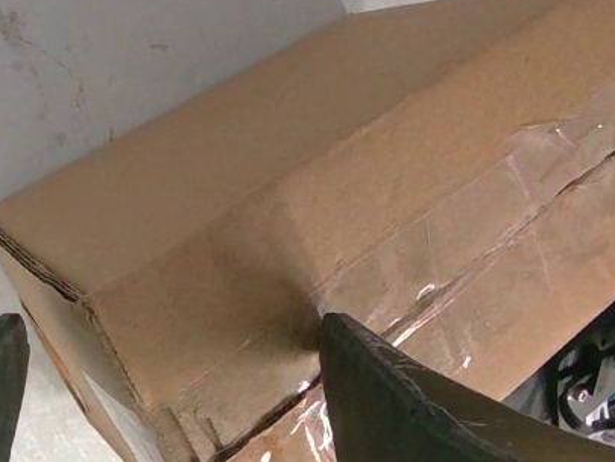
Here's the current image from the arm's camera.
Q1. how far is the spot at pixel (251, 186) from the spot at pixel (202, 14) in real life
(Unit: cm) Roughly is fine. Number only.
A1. 13

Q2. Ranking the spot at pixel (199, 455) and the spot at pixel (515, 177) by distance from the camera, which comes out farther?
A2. spot at pixel (515, 177)

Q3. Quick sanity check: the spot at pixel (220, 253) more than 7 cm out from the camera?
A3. Yes.

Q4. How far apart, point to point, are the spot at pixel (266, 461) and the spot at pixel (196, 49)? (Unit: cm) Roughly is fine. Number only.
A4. 16

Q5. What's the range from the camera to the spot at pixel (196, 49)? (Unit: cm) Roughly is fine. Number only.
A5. 25

